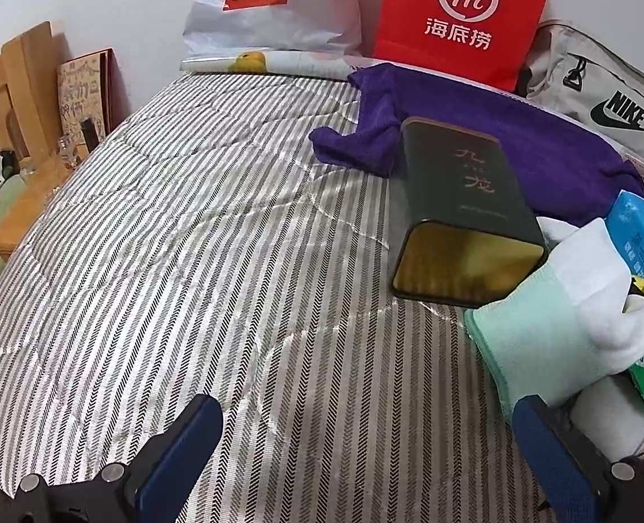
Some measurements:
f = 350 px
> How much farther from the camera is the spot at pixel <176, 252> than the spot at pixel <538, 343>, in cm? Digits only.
7.0
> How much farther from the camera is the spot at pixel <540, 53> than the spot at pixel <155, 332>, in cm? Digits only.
23.3
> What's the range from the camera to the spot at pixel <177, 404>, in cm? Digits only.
15.2
